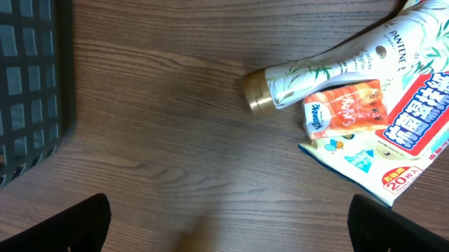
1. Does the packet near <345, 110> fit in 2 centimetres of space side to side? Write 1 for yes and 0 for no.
0
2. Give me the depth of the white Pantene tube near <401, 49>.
Roughly 19.9 centimetres
